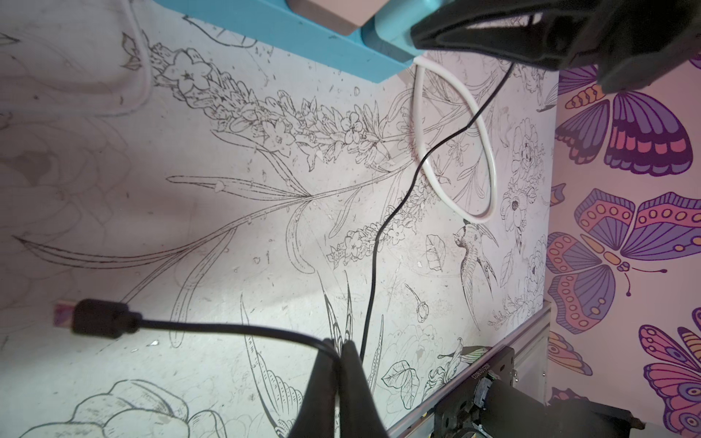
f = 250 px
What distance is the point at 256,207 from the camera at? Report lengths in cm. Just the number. 15.1
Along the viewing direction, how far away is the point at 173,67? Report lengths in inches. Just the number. 4.8
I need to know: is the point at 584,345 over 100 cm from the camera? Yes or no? no
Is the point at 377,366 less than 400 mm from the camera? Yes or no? yes
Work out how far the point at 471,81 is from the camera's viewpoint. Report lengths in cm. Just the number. 28.6
